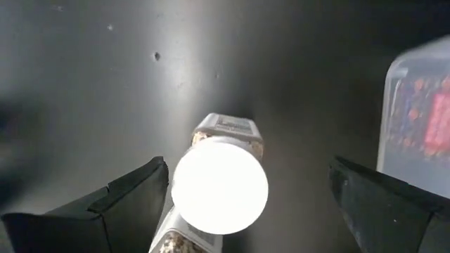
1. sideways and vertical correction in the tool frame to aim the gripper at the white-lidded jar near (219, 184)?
left by 1.5 cm, down by 2.1 cm
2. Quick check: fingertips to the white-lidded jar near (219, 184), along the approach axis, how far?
approximately 1.8 cm
